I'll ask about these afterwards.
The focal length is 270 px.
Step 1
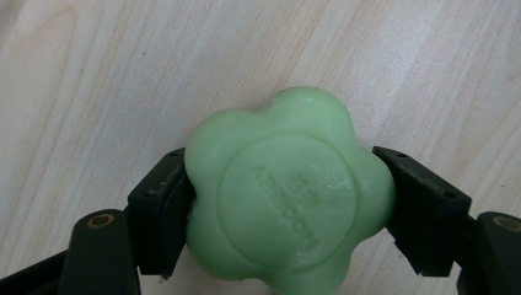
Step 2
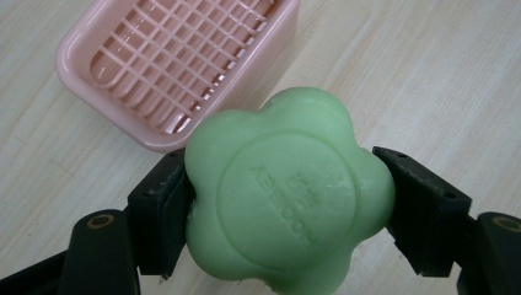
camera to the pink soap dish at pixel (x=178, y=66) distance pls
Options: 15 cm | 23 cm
15 cm
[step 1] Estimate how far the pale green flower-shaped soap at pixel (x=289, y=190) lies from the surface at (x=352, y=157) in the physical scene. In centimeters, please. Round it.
2 cm.
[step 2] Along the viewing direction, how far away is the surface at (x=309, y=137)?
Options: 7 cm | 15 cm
7 cm
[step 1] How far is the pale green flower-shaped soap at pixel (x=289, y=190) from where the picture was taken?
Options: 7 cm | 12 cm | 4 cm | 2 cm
7 cm
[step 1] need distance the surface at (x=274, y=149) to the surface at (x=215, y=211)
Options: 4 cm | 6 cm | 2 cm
2 cm
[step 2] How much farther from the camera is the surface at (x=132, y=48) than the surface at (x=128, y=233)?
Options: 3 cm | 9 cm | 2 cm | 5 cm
9 cm
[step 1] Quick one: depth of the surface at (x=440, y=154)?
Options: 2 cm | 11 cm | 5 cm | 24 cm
11 cm
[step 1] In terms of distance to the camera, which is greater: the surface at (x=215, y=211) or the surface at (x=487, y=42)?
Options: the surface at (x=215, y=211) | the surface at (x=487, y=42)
the surface at (x=487, y=42)
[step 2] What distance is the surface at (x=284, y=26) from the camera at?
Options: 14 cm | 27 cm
14 cm
